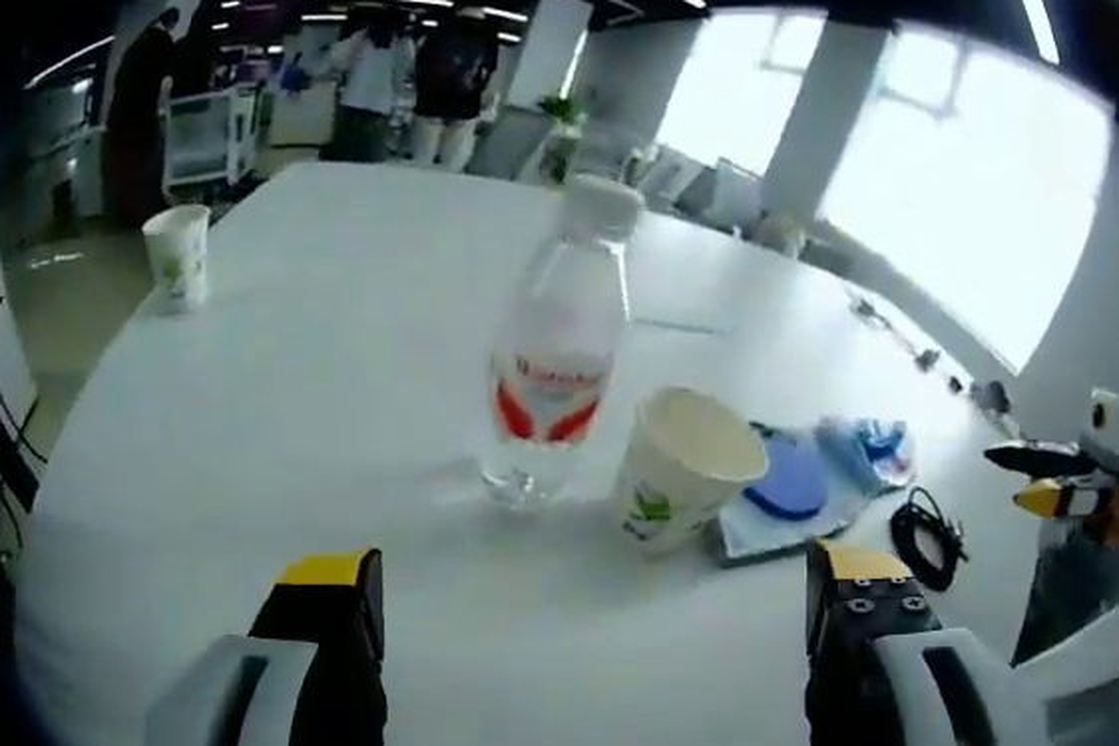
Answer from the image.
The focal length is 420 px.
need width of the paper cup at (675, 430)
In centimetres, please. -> The paper cup at (675, 430) is roughly 8.8cm across.
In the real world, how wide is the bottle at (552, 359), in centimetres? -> The bottle at (552, 359) has a width of 4.7cm.
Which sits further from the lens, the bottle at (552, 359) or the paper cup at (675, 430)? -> Between the paper cup at (675, 430) and the bottle at (552, 359), the more distant from the lens is the paper cup.
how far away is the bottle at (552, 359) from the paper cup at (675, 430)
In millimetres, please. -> The Euclidean distance from the paper cup at (675, 430) to the bottle at (552, 359) measures 100mm.
